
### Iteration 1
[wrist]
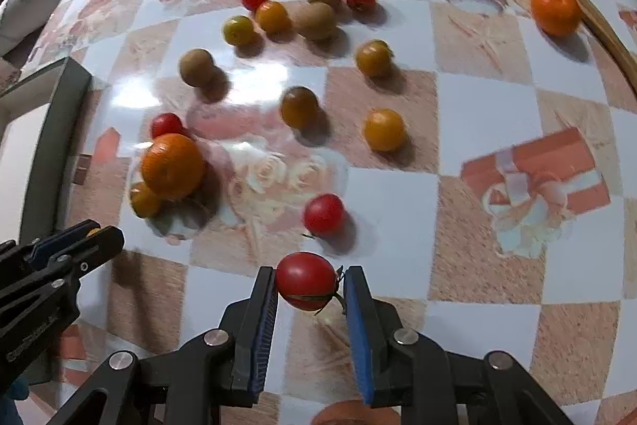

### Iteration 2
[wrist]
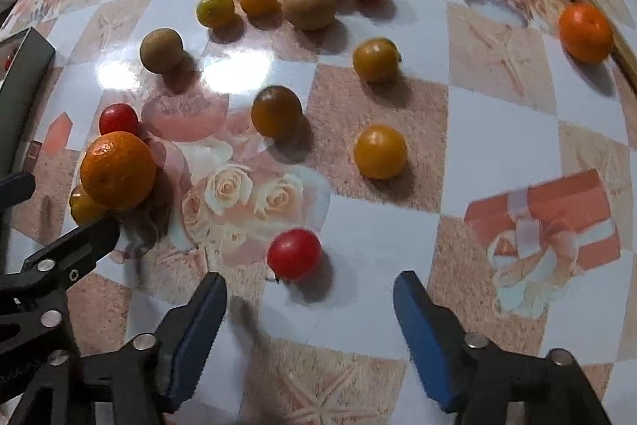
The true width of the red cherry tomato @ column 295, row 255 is 2.2 centimetres.
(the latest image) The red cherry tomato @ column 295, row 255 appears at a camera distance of 11.4 centimetres.
